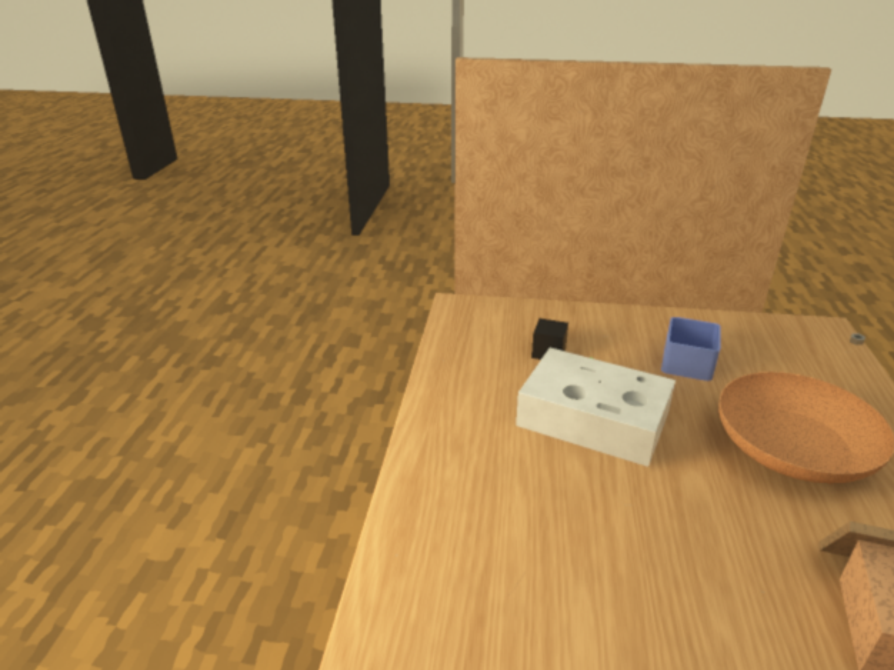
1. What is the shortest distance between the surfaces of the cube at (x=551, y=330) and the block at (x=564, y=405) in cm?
4.0
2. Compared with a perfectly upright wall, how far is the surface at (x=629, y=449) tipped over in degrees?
0
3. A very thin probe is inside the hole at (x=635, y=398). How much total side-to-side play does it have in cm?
2.8
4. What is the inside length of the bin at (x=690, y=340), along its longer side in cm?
6.4
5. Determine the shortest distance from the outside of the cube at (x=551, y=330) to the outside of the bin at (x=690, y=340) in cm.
12.3
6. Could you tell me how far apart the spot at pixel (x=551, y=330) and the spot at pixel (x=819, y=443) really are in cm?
32.1
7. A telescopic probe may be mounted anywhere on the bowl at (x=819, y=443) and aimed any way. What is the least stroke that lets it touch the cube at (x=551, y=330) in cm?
19.5
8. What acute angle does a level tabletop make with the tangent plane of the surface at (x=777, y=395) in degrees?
42
